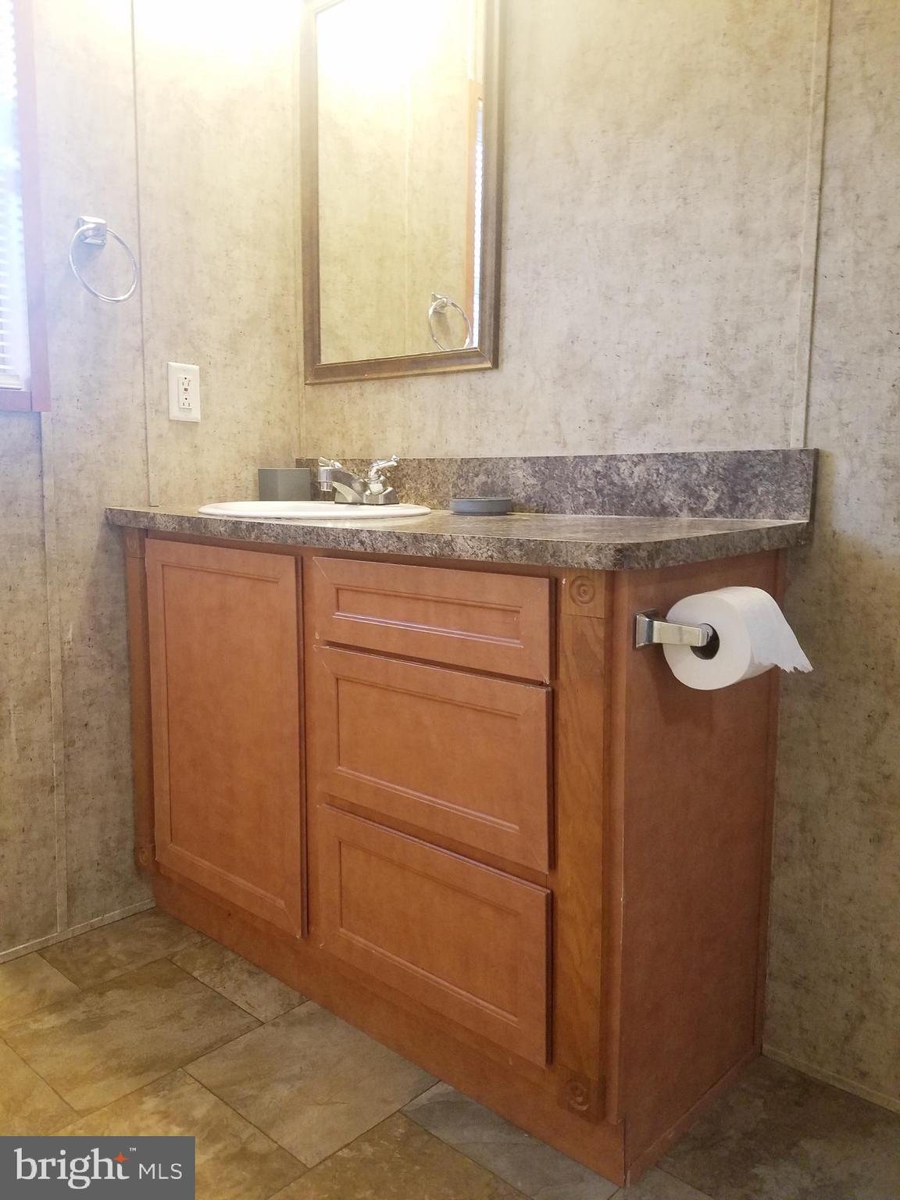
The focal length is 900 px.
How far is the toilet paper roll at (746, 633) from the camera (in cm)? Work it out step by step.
Edge pixels: (662, 647), (802, 648)
Physical size ≈ 16.2 cm
Size in the image = √((802 − 662)² + (648 − 647)²) = 140 px
Distance from the camera = focal length × physical size ÷ size in the image = 900 × 16.2 ÷ 140 = 104.1 cm
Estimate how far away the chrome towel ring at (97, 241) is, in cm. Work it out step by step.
Edge pixels: (102, 219), (102, 302)
Physical size ≈ 15.1 cm
Size in the image = 302 − 219 = 83 px
Distance from the camera = focal length × physical size ÷ size in the image = 900 × 15.1 ÷ 83 = 163.7 cm
